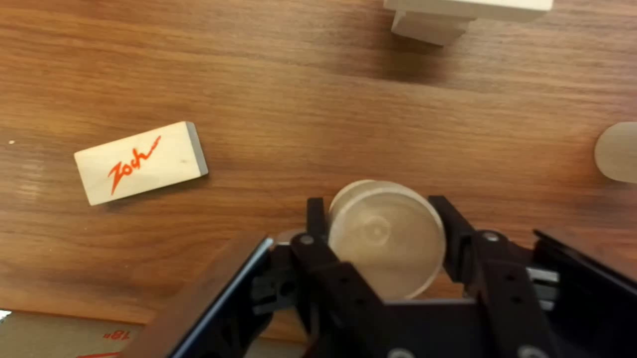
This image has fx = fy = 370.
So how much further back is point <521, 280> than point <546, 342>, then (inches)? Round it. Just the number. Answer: 1
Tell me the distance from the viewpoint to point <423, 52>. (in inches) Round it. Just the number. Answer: 8
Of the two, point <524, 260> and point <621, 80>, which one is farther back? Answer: point <621, 80>
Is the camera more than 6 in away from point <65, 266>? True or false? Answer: True.
